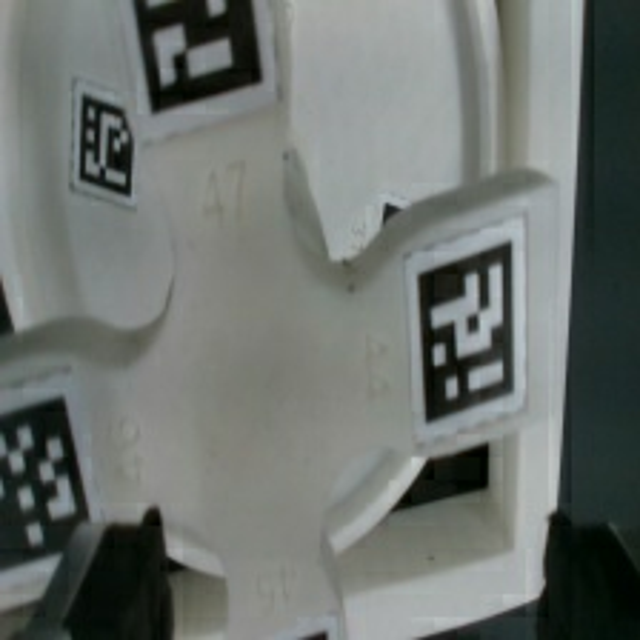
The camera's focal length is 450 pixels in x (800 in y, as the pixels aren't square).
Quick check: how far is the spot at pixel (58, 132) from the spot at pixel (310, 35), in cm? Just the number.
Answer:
10.2
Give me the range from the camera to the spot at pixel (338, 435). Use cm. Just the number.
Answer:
9.7
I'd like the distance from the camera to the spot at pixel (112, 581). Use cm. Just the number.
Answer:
6.8
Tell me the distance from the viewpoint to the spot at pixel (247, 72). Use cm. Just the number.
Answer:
8.0
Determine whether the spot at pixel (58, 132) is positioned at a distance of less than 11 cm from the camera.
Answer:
No
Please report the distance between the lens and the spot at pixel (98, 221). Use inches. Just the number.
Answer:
7.4
